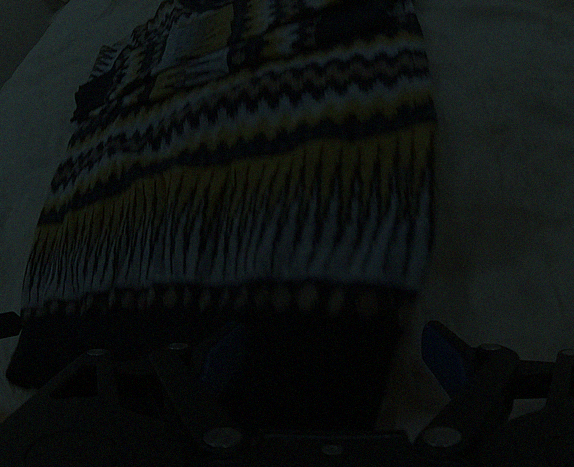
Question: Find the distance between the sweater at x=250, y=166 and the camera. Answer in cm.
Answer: 25.1 cm

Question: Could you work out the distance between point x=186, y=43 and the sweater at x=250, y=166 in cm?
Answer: 23.3 cm

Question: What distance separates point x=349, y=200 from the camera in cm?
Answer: 19.9 cm

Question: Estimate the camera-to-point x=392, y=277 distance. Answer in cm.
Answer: 17.1 cm

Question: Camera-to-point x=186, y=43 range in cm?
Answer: 37.6 cm

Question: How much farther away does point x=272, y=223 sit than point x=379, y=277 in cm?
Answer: 4.2 cm

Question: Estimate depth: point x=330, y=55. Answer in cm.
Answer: 26.5 cm

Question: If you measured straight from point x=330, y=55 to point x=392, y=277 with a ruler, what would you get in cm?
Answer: 18.7 cm

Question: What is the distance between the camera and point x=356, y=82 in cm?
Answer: 23.9 cm

